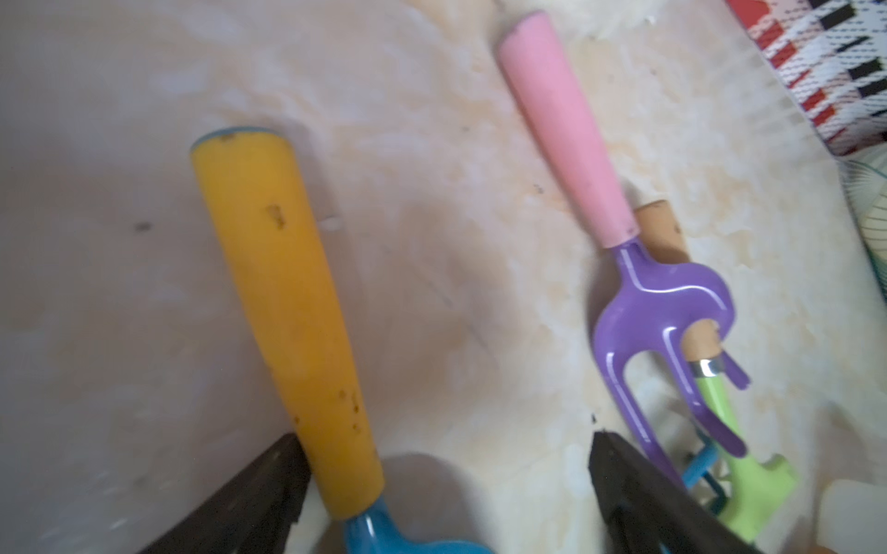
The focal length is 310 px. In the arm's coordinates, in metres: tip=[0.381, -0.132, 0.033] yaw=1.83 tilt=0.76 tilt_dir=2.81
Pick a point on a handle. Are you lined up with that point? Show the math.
Handle: pixel (534, 62)
Spot straight below the gripper: (419, 426)
Offset right in the image ≈ 0.042 m
Offset up in the image ≈ 0.139 m
Image right, in the arm's axes = (cos(yaw), sin(yaw)) = (cos(1.83), sin(1.83)) = (-0.256, 0.967)
Image up, in the arm's axes = (-sin(yaw), cos(yaw)) = (-0.967, -0.256)
Move = offset right · image right + offset up · image up = 0.042 · (-0.256, 0.967) + 0.139 · (-0.967, -0.256) = (-0.145, 0.005) m
Goal = tip + move = (0.381, -0.132) + (-0.145, 0.005) = (0.236, -0.127) m
Length of the move = √((-0.145)² + 0.005²) = 0.145 m
Lined up (within 0.02 m)? 0.145 ≥ 0.02, so no
